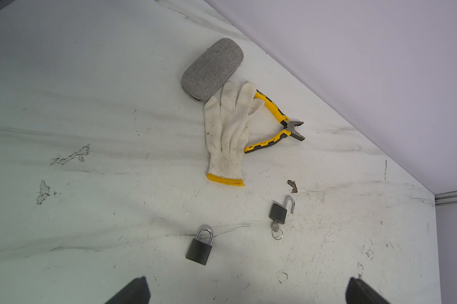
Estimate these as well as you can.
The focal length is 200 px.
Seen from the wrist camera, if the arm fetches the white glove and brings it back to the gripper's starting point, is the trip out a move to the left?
yes
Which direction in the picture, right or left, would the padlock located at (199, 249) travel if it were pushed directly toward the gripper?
right
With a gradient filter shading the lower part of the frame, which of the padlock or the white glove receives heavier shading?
the padlock
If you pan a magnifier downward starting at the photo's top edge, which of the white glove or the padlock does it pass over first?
the white glove
